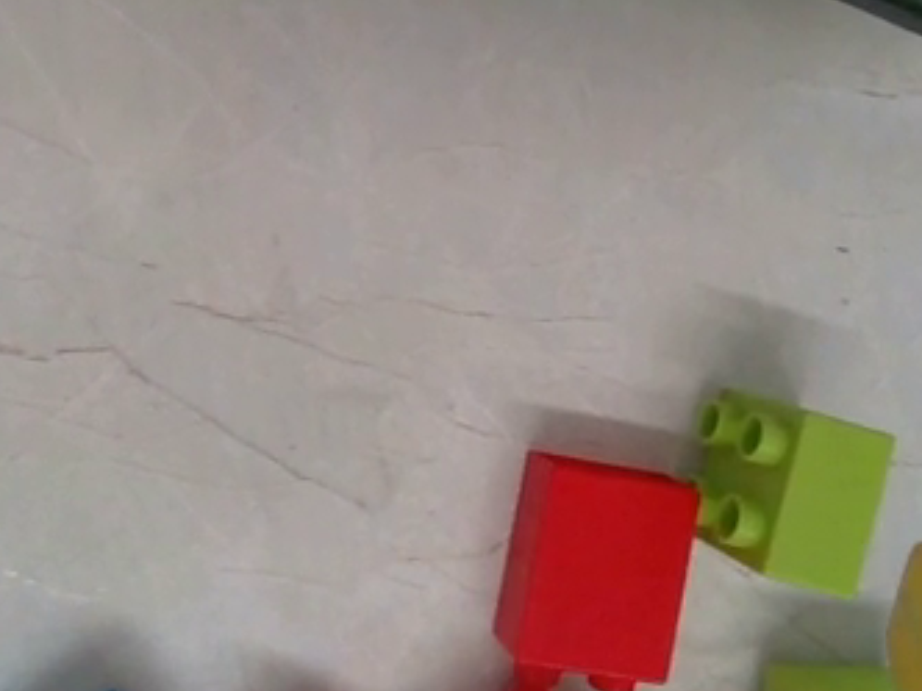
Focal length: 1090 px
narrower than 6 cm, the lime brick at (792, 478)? Yep
